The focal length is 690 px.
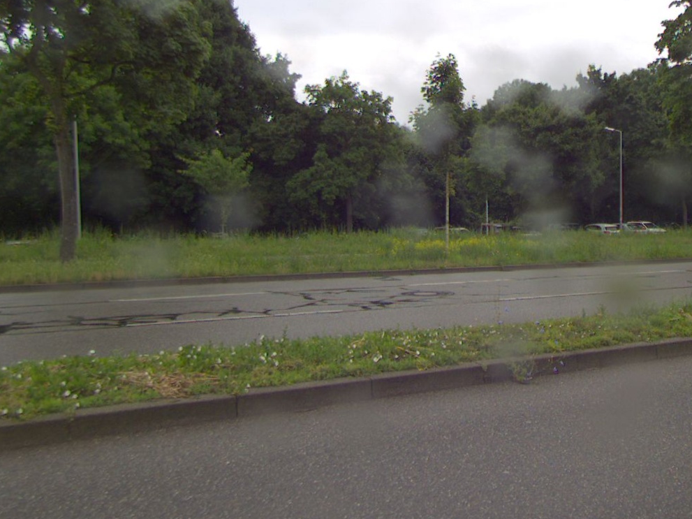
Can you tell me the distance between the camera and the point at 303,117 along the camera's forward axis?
40.1m

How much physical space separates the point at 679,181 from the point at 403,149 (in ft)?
75.9

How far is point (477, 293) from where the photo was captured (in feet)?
38.1

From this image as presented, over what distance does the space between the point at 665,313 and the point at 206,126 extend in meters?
34.3

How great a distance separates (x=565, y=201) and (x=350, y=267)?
41073 millimetres

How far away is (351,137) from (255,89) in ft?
20.6

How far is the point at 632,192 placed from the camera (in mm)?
53614

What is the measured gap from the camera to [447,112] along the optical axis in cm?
2015

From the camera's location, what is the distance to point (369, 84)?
38.9m

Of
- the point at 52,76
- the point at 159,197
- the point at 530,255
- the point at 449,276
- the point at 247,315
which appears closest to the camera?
the point at 247,315

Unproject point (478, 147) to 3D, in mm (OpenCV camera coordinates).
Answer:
(6417, -5183, 32531)

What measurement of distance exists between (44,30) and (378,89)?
23.8 metres

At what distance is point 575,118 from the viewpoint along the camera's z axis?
1698 inches

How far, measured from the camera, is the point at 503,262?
2018 cm

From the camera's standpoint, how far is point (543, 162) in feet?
140

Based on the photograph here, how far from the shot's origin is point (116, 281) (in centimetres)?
1614

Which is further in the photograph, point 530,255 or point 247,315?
point 530,255

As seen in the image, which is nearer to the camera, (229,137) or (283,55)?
(229,137)

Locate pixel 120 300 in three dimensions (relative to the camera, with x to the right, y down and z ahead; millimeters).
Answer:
(-3605, 606, 11911)

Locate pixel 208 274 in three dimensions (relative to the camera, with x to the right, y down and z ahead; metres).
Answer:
(-3.19, 0.32, 16.93)

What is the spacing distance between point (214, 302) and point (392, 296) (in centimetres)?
279

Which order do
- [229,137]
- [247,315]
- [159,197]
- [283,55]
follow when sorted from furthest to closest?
[283,55]
[229,137]
[159,197]
[247,315]

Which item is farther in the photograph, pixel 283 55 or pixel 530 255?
pixel 283 55
